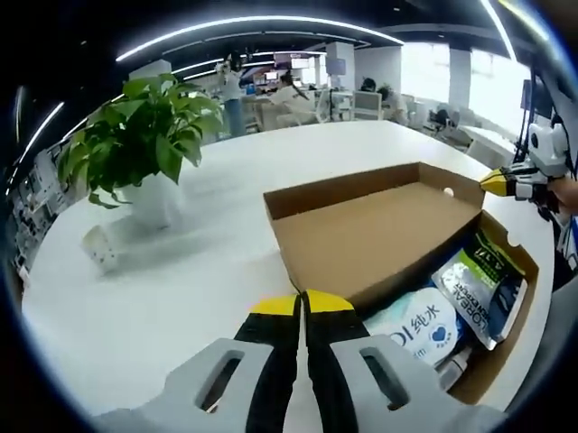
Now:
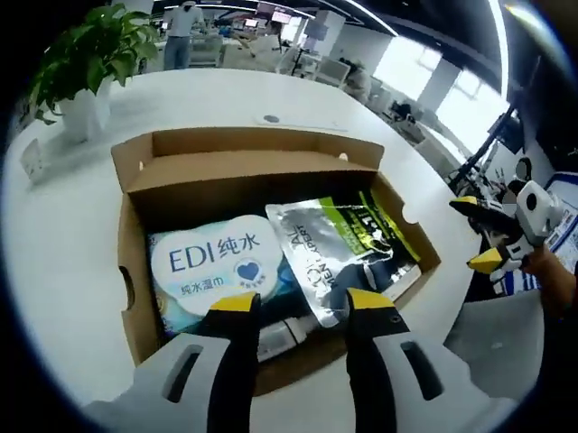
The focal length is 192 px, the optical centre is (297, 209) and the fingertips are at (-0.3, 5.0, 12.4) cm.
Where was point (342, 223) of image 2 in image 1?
[477, 267]
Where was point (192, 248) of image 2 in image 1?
[393, 335]
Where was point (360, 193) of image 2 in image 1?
[477, 235]
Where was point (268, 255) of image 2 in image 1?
[447, 316]
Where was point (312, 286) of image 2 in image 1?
[477, 326]
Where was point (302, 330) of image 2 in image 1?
[464, 360]
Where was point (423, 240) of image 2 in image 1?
[525, 257]
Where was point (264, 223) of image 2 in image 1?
[435, 292]
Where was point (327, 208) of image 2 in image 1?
[465, 261]
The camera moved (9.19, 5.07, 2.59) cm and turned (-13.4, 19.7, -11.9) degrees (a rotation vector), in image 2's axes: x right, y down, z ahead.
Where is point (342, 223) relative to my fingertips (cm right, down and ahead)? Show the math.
Match in image 1: (477, 267)
Lens distortion: too large to triangulate
Depth ≈ 19.6 cm
Right of the camera = (x − centre x) × depth ÷ focal length = (342 − 297) × 19.6 ÷ 192 = 4.6 cm
Down from the camera = (y − centre y) × depth ÷ focal length = (223 − 209) × 19.6 ÷ 192 = 1.4 cm
Offset = (right, down, depth) − fingertips = (4.6, 1.4, 19.6) − (-0.3, 5.0, 12.4) = (4.9, -3.6, 7.2) cm
Is that point where the fingertips would close? no
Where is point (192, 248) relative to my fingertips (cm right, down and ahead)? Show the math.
Match in image 1: (393, 335)
Lens distortion: too large to triangulate
Depth ≈ 13.1 cm
Right of the camera ≈ -8.1 cm
Down from the camera ≈ 3.1 cm
Offset = (right, down, depth) − fingertips = (-8.1, 3.1, 13.1) − (-0.3, 5.0, 12.4) = (-7.8, -1.9, 0.7) cm
Is that point where the fingertips would close? no
